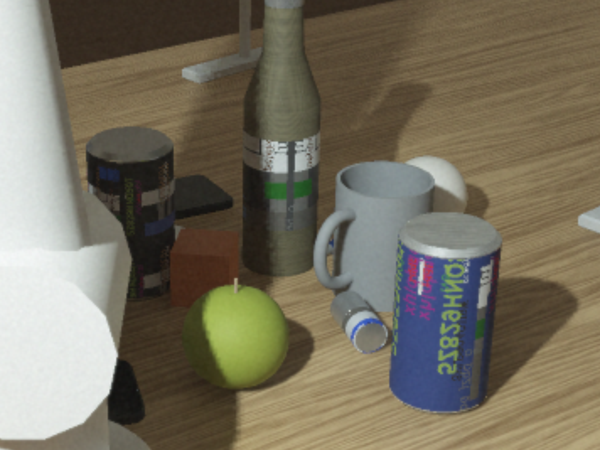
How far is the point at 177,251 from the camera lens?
3.498 ft

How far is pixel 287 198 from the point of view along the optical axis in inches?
43.54

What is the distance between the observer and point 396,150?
138.8 centimetres

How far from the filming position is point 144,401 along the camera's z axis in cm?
95.5

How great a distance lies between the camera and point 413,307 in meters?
0.92

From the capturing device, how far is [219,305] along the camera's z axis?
3.107ft

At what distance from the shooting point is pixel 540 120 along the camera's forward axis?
4.829 ft

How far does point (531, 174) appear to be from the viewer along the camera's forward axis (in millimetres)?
1340

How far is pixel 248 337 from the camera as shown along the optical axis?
938mm
